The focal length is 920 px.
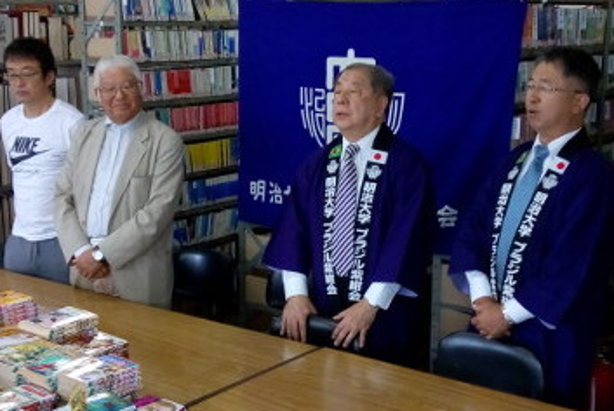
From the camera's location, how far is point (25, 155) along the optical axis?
4.04m

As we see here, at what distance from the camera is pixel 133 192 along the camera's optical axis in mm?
3675

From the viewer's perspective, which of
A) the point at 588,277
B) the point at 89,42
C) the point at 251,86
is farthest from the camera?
the point at 89,42

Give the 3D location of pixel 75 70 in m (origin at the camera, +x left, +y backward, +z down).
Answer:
(1.68, -6.74, -0.97)

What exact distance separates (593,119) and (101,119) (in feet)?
10.0

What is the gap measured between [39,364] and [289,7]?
2593 millimetres

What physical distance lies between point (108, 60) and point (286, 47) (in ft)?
3.45

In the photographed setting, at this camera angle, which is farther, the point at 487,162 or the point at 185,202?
the point at 185,202

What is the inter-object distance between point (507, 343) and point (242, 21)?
2.42 metres

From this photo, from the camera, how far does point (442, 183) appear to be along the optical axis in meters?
4.02

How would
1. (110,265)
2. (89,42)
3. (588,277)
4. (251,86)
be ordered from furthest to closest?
1. (89,42)
2. (251,86)
3. (110,265)
4. (588,277)

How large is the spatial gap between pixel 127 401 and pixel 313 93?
2549 millimetres

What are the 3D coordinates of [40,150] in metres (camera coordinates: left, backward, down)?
(1.15, -4.02, -0.24)

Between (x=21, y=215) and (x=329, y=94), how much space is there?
149 cm

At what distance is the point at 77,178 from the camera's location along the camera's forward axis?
3768mm

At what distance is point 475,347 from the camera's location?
8.98 feet

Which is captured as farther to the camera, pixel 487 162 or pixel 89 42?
pixel 89 42

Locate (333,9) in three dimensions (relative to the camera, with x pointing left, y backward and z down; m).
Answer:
(-0.12, -4.27, -0.89)

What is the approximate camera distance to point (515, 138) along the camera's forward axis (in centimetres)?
463

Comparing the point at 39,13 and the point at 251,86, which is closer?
the point at 251,86

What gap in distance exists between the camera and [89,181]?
12.2 feet

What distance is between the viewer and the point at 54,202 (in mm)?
3878

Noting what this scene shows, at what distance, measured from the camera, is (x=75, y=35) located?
677cm
